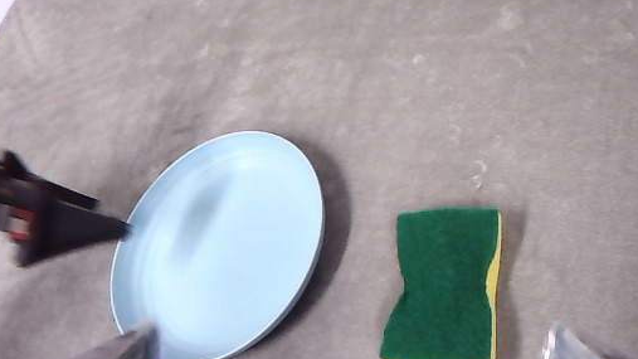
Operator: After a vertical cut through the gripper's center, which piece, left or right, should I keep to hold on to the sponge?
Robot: Right.
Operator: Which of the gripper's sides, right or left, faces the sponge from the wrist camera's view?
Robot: Right.
